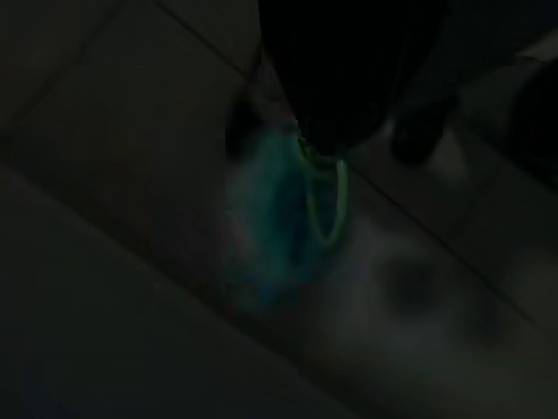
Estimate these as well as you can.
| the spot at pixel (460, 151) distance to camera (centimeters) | 62 |
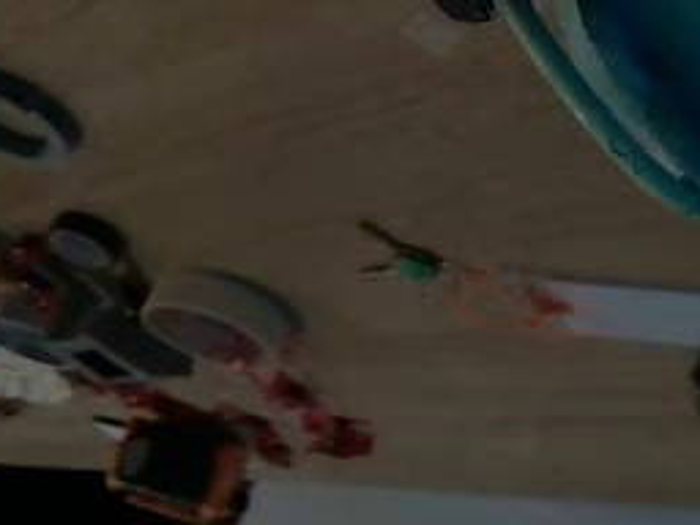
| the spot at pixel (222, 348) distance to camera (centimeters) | 69 |
